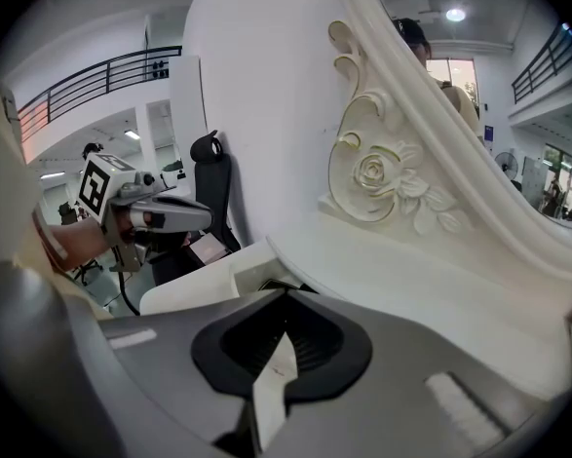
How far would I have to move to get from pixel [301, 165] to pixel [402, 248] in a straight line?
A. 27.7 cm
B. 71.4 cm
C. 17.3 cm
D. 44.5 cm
A

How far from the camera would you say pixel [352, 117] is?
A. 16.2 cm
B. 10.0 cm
A

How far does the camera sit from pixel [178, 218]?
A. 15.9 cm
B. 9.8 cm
A

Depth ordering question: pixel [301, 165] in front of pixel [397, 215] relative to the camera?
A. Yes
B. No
B

